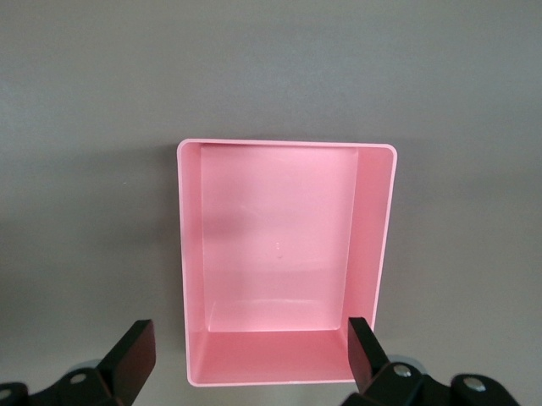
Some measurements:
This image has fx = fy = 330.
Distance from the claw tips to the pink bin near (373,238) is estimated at 29 cm.
